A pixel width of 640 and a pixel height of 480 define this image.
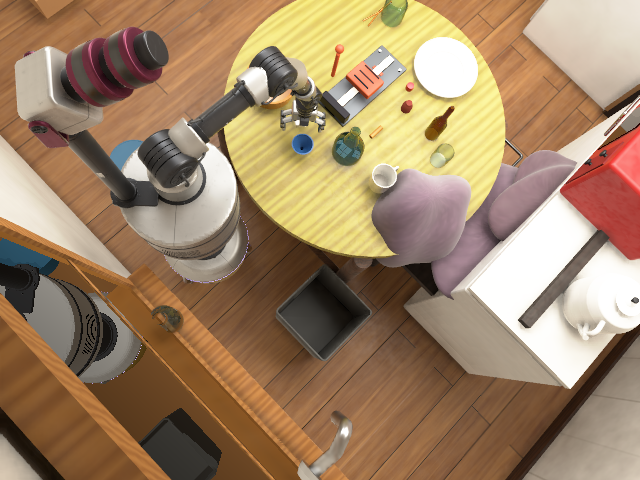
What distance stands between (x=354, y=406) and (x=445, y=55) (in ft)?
5.357

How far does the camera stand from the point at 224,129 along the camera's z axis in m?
1.931

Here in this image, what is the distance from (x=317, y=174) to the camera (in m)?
1.936

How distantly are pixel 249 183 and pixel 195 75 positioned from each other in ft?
3.795

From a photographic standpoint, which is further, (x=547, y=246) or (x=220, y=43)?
(x=220, y=43)

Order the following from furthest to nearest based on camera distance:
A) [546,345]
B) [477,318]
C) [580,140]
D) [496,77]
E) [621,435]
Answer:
[496,77], [580,140], [621,435], [477,318], [546,345]

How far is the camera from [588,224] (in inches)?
73.74

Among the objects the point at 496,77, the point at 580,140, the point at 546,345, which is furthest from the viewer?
the point at 496,77

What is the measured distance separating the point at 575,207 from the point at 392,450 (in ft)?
4.611

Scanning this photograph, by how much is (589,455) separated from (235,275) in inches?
69.34

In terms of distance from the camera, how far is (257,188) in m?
1.901

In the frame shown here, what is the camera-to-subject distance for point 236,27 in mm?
2840

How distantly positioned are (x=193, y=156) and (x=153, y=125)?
1.499 meters

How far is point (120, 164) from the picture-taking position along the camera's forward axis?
8.096 feet

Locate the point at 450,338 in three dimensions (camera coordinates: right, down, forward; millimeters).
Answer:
(598, 452, 2394)

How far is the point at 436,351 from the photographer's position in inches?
102.78

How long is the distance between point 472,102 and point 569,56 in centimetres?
123.2

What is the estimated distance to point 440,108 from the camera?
2.044 meters

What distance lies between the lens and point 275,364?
251.4cm

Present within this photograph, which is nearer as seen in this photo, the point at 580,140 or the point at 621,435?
the point at 621,435

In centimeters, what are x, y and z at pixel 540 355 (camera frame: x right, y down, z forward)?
(74.3, 38.9, 175.9)

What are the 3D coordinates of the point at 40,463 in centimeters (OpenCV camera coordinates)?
(-25.8, 20.6, 48.1)

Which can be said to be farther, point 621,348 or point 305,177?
point 621,348
